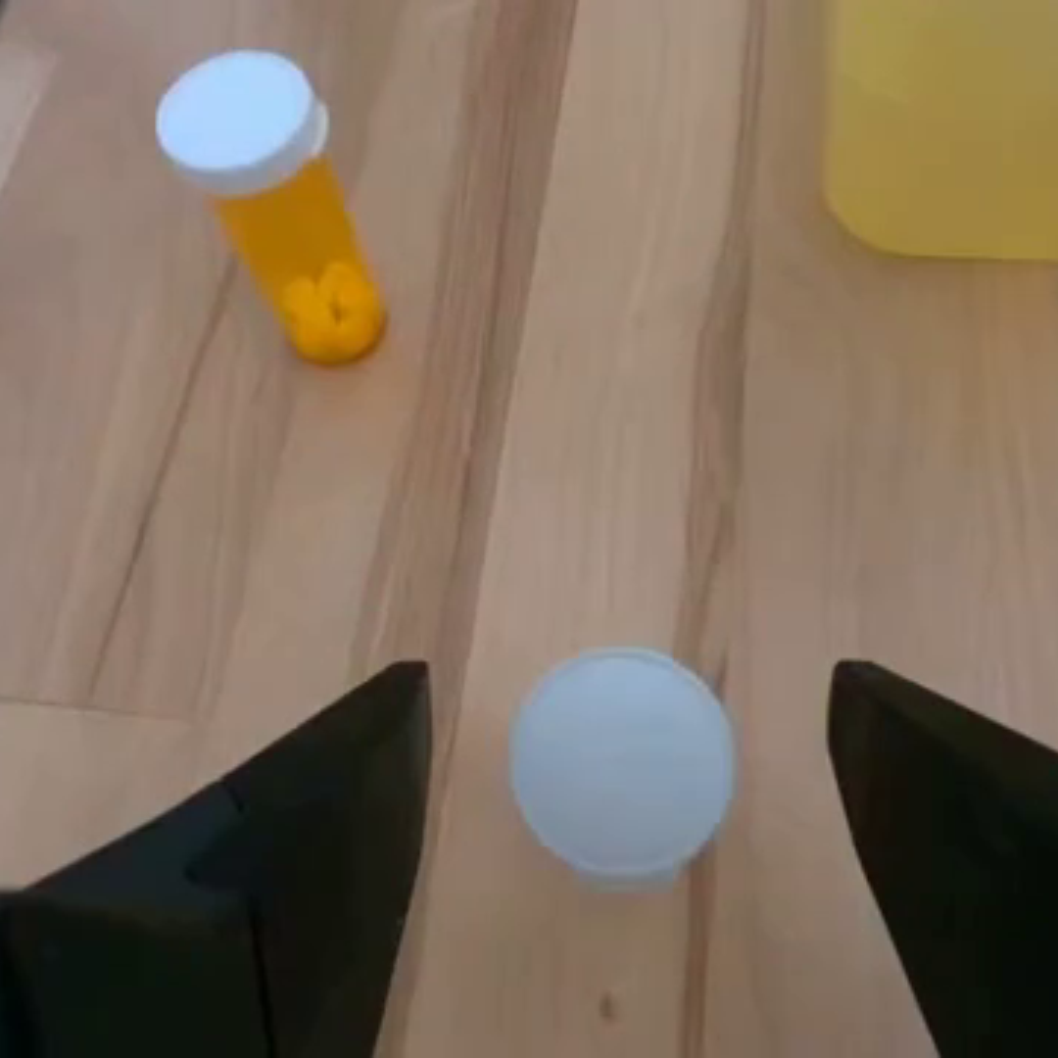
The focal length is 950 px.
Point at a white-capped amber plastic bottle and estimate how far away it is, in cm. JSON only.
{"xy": [242, 121], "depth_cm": 15.3}
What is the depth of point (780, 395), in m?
0.191
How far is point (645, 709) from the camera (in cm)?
10.9
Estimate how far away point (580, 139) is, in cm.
22.3
